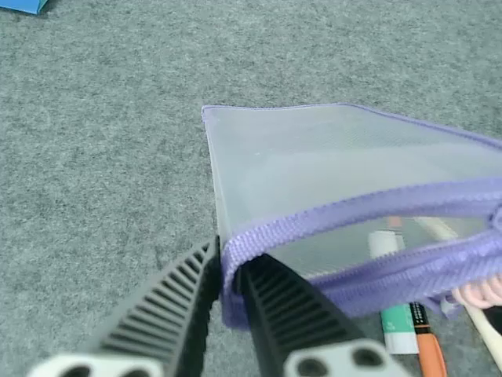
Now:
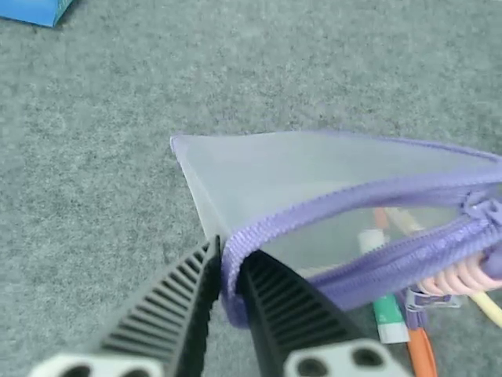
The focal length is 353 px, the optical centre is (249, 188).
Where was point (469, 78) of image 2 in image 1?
[482, 69]
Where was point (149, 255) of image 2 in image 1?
[140, 259]
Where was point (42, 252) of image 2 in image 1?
[24, 257]
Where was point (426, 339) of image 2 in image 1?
[438, 348]
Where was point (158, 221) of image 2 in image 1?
[150, 222]
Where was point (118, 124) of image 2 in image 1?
[107, 118]
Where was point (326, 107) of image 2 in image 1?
[331, 99]
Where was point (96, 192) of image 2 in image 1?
[82, 191]
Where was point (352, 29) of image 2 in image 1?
[357, 17]
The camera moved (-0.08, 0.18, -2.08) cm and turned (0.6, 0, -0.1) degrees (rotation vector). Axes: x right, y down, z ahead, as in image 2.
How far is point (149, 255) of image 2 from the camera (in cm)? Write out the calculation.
Same point in image 1: (140, 259)
Lens distortion: small
With the camera's turn undone = (140, 259) rotated by (-0.6, 0, 0.1) degrees = (140, 263)
Shift in x = 140 - 149 = -9 px, too small to triangulate
Depth by eye: about 27.0 cm
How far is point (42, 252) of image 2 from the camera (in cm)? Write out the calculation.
Same point in image 1: (24, 257)
Lens distortion: small
With the camera's turn undone = (24, 257) rotated by (-0.6, 0, 0.1) degrees = (23, 260)
Shift in x = 23 - 42 = -19 px
Pixels from centre = 23 - 249 = -226 px
Depth = (focal length * move right - pixels from centre * move ahead) / shift = (353 * (-0.08) - (-226) * (-2.08)) / (-19) = (-28.24 - 470.08) / (-19) = -498.32 / (-19) = 26.2 cm
